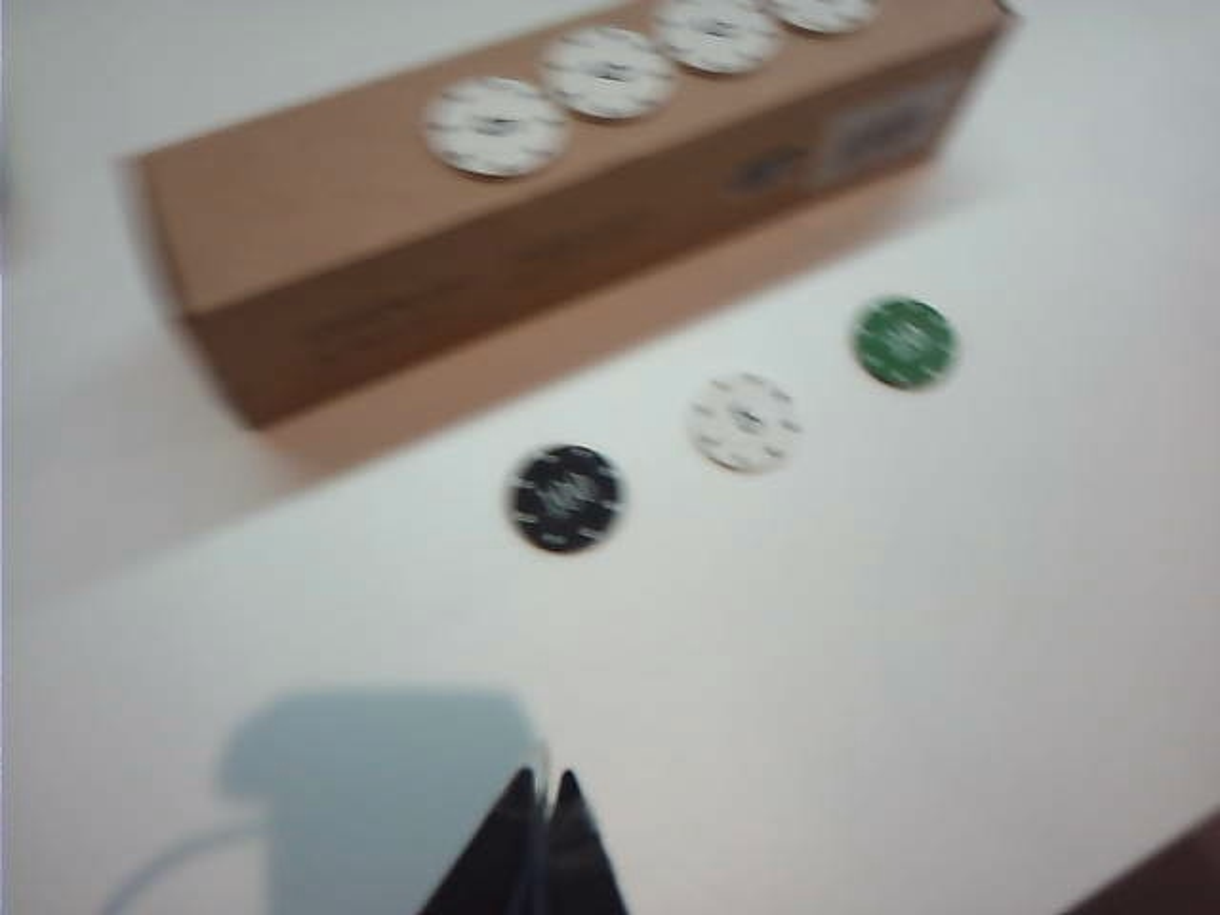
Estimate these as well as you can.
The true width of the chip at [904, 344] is 4.0 cm.
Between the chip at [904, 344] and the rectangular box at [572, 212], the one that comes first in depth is the rectangular box.
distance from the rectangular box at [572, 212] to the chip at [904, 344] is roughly 13.7 cm
